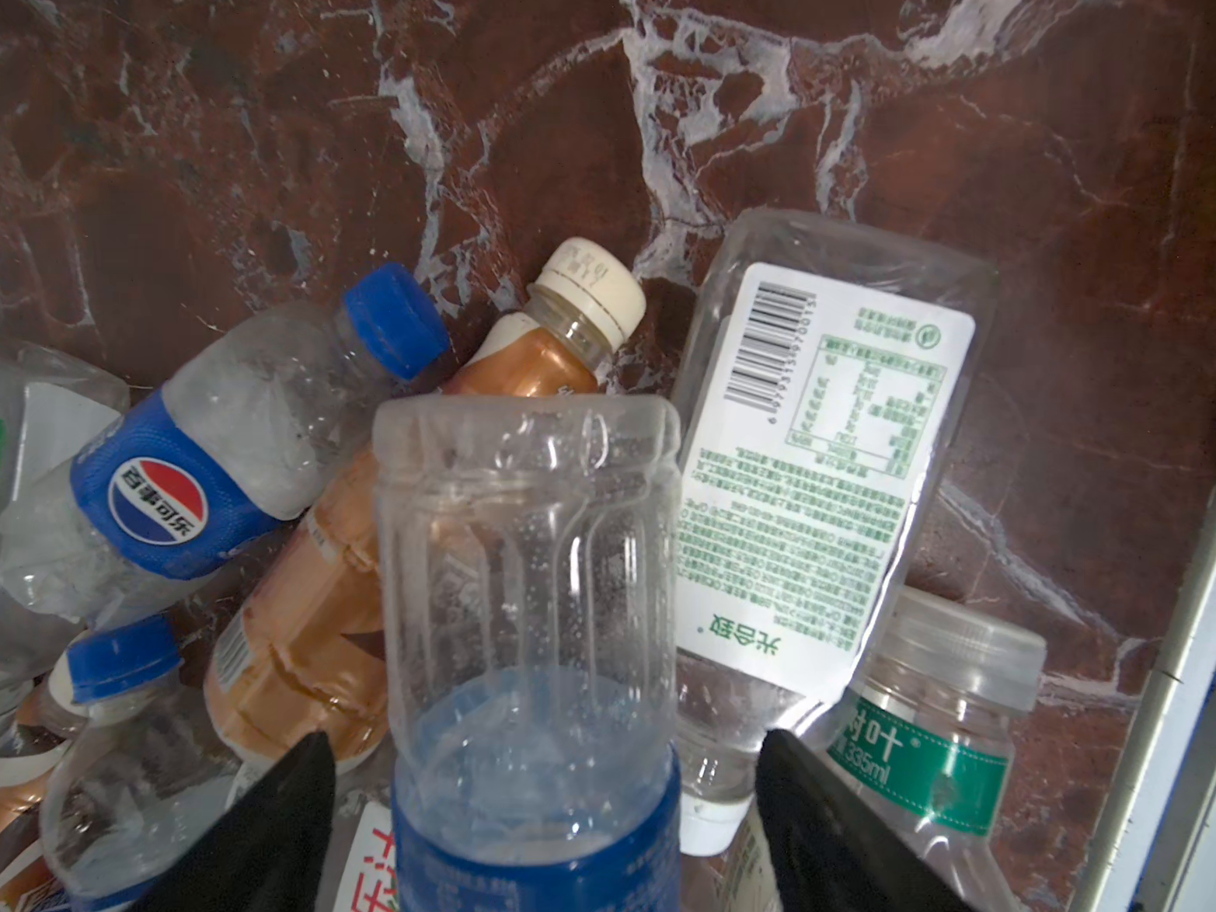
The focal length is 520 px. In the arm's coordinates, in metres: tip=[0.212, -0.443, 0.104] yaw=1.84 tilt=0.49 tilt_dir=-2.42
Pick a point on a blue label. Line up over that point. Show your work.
Blue label: at (165, 502)
Where the gripper would land: (543, 766)
Error right in the image ≈ -0.124 m
Error up in the image ≈ 0.039 m
Image right, in the arm's axes = (cos(yaw), sin(yaw)) = (cos(1.84), sin(1.84)) = (-0.266, 0.964)
Image up, in the arm's axes = (-sin(yaw), cos(yaw)) = (-0.964, -0.266)
Move = error right · image right + error up · image up = -0.124 · (-0.266, 0.964) + 0.039 · (-0.964, -0.266) = (-0.005, -0.130) m
Goal = tip + move = (0.212, -0.443) + (-0.005, -0.130) = (0.207, -0.573) m
Length of the move = √((-0.005)² + (-0.130)²) = 0.130 m
Lined up already (within 0.02 m)? 0.130 ≥ 0.02, so no
